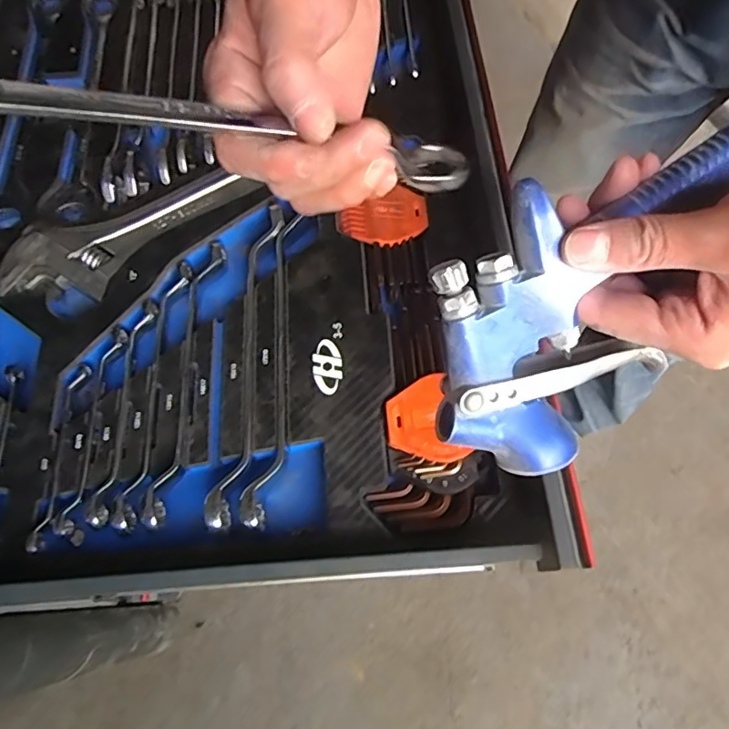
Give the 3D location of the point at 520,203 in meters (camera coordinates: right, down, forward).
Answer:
(0.062, -0.064, 0.212)

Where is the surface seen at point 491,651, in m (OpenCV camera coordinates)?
(0.217, 0.489, 0.905)

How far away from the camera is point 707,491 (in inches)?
40.89

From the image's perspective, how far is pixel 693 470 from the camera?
3.365 feet

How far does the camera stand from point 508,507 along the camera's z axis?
318 mm

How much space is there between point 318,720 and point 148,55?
0.952 meters

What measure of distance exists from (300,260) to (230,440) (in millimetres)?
142

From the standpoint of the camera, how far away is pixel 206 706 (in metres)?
0.869

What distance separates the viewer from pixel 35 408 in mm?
347

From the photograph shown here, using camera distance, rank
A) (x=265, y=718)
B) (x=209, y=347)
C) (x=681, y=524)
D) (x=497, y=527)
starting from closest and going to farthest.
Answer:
(x=497, y=527) < (x=209, y=347) < (x=265, y=718) < (x=681, y=524)

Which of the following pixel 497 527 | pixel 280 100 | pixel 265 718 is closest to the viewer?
pixel 280 100

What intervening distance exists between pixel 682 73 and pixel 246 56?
406mm

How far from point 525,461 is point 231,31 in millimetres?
218

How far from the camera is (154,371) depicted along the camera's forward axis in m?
0.357

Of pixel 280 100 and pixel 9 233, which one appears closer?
pixel 280 100

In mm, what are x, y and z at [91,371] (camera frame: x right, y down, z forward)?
(-188, 5, 367)

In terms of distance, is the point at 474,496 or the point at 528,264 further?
the point at 474,496

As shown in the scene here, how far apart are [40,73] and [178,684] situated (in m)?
0.894

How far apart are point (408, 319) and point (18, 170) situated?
345 mm

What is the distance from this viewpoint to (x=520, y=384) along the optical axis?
0.740ft

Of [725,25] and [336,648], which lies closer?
[725,25]

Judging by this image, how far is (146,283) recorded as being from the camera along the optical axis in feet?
1.265

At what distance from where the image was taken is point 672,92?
1.525 ft
